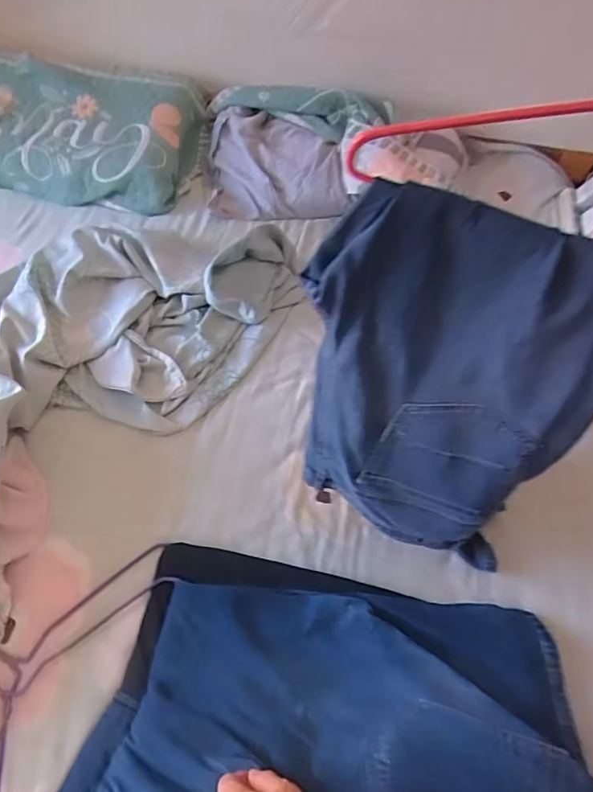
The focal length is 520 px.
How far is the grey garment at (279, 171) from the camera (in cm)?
112.4
